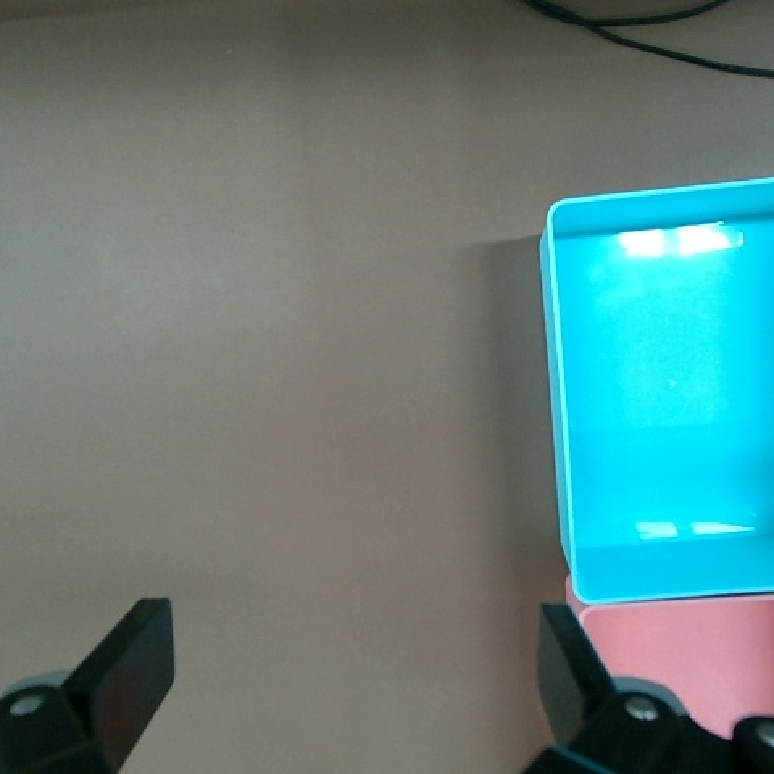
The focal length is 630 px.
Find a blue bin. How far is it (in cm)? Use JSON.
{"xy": [711, 307], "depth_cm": 55.9}
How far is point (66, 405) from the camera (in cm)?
60.1
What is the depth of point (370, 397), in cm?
58.4
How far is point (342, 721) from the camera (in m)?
0.617
